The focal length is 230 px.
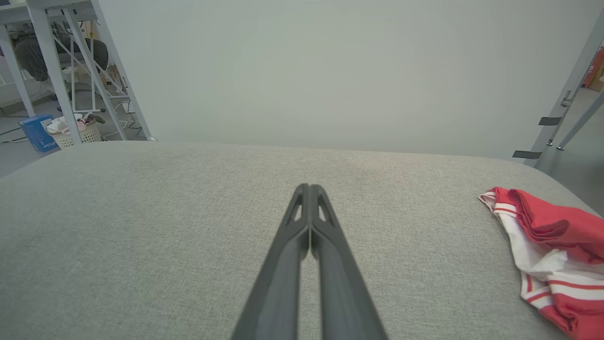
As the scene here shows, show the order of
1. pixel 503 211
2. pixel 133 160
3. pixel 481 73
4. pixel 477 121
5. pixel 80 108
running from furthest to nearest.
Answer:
pixel 80 108 > pixel 477 121 > pixel 481 73 > pixel 133 160 > pixel 503 211

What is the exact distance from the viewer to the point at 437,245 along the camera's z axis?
25.6cm

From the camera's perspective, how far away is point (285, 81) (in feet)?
2.044

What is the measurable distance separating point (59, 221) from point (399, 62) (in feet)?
2.270

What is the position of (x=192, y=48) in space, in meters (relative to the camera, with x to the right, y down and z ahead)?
(-0.297, -0.331, 0.632)

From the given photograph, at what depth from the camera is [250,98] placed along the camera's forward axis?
67.3 centimetres

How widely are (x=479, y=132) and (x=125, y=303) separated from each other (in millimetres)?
758

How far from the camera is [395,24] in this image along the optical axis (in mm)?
501

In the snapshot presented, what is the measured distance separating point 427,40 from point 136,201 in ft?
2.096

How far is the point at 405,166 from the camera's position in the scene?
0.406 meters

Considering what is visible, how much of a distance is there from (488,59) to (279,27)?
48.0 cm

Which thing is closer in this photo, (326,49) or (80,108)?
(326,49)

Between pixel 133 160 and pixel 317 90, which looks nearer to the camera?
pixel 133 160

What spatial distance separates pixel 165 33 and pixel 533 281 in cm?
87.2

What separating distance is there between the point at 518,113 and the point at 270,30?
0.631 m

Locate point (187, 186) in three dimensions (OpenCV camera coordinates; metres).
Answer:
(-0.177, 0.028, 0.363)

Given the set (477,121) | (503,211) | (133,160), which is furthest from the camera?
(477,121)

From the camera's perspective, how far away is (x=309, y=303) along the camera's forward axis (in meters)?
0.209

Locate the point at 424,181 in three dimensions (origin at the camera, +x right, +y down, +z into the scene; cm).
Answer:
(19.5, 1.9, 36.3)

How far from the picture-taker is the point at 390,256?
24.7cm

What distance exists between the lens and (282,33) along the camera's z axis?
0.561 m

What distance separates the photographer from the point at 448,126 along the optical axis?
0.591m

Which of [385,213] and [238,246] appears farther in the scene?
[385,213]
